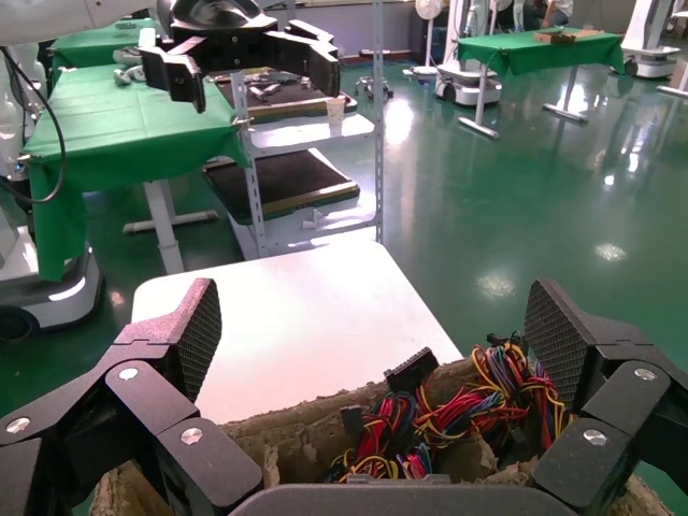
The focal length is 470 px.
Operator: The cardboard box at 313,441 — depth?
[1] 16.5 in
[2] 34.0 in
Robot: 1
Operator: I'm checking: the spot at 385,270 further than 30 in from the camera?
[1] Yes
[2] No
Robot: 1
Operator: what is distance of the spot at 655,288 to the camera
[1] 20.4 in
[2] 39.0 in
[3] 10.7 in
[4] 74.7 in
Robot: 4
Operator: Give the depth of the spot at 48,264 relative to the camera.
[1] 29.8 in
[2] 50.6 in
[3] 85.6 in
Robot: 2
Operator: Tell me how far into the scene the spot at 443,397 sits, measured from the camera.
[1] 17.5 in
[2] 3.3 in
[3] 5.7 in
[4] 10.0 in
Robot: 1
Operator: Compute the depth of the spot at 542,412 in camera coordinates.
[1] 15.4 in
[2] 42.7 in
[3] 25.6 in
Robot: 1
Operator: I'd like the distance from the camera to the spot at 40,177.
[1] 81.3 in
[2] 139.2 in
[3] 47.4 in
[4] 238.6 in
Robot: 3
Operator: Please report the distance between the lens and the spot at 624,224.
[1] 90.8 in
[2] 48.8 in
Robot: 1
